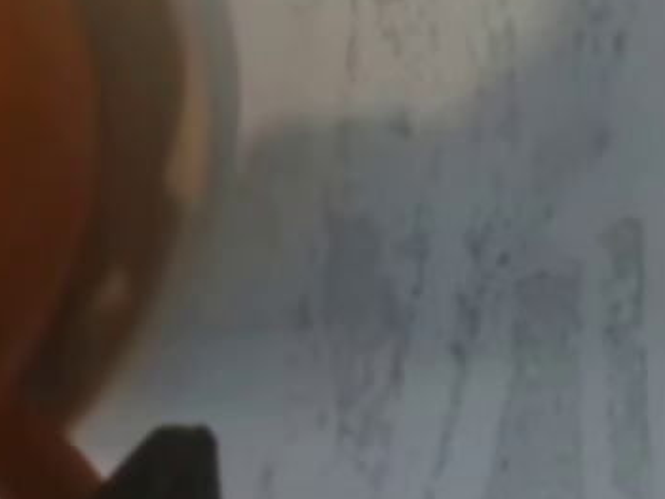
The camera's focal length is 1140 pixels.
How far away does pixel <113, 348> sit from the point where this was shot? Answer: ~16.1 cm
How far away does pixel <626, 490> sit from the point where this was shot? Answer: ~16.0 cm
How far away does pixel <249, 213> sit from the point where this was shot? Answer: ~16.1 cm
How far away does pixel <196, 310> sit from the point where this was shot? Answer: ~16.1 cm
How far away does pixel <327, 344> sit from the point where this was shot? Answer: ~16.1 cm
